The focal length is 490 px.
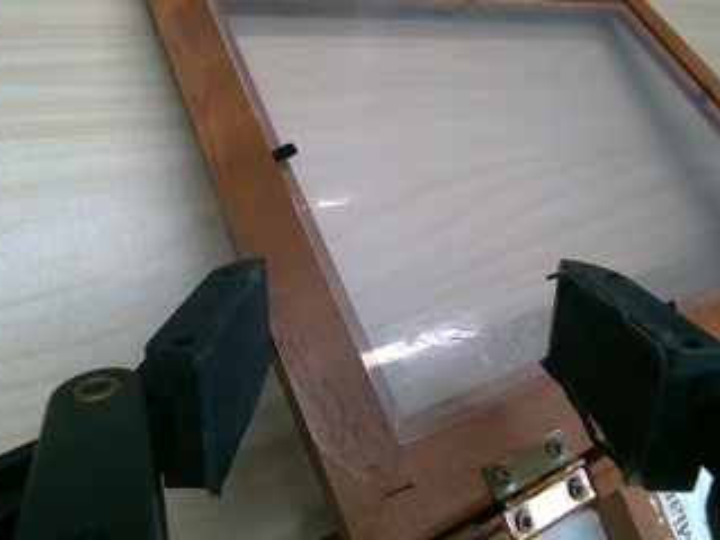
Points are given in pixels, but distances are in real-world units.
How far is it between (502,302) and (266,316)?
4.43 inches

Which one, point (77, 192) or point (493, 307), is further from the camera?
point (493, 307)

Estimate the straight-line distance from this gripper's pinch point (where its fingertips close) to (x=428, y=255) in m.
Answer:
0.065

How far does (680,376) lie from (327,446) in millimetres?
63

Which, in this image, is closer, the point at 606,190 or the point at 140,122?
the point at 140,122

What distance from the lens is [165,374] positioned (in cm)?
6.5

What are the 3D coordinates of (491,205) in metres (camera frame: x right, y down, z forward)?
(0.053, -0.026, 0.196)

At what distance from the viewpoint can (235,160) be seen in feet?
0.418

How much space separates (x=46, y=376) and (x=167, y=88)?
0.315 ft

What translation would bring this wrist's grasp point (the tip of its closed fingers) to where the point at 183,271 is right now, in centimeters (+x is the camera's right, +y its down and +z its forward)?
(-6.4, -0.7, 3.0)

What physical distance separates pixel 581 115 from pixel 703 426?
0.685 ft

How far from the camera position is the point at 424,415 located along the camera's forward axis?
0.359 feet

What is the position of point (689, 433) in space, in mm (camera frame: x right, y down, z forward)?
(46, 23, 66)

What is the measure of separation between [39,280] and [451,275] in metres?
0.126

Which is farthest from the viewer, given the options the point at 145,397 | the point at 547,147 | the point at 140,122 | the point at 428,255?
the point at 547,147

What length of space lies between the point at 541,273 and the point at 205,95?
5.42 inches

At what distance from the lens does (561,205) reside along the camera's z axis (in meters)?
0.211

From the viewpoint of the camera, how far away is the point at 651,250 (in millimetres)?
223

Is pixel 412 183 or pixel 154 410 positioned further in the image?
pixel 412 183

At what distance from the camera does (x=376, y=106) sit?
19.2 centimetres

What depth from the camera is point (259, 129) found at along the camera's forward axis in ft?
0.444

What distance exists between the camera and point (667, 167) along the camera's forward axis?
0.251 meters

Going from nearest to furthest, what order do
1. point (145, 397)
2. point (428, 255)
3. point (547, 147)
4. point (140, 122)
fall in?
point (145, 397) < point (140, 122) < point (428, 255) < point (547, 147)

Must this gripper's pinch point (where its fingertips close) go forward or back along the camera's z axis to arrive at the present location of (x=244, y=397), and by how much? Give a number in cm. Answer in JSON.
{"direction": "back", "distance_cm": 3.4}

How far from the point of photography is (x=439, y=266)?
17.6 cm

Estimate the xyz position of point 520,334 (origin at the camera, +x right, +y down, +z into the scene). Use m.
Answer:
(0.060, 0.024, 0.179)

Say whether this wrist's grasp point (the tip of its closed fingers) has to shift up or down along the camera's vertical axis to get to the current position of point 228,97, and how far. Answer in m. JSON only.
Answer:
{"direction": "up", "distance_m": 0.056}
